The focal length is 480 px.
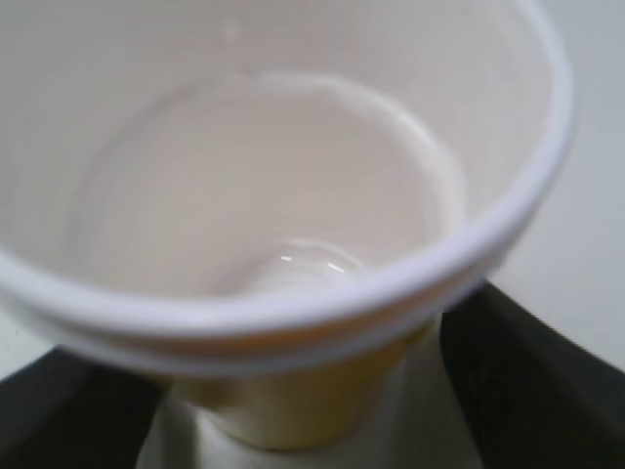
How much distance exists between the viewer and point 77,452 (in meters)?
0.073

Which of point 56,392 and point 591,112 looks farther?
point 591,112

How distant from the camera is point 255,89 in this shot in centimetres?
9.6

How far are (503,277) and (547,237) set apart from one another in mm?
20

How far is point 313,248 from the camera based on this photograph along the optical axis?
122 mm

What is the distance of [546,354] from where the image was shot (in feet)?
0.276

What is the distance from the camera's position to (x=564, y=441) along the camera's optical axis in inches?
2.78

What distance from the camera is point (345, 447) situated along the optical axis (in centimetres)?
10.2

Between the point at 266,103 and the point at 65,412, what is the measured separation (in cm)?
6.4

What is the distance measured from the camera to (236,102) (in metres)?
0.097

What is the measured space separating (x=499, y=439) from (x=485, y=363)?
1.4cm

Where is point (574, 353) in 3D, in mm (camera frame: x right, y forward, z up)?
(46, 85, -24)

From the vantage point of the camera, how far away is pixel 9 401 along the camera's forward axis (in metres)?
0.070

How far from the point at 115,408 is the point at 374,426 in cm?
5.3

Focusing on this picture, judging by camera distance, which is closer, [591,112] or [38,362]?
[38,362]

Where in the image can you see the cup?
(294,195)

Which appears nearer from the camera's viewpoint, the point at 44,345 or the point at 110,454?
the point at 110,454

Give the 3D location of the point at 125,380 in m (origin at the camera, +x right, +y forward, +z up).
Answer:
(-0.036, 0.093, -0.031)
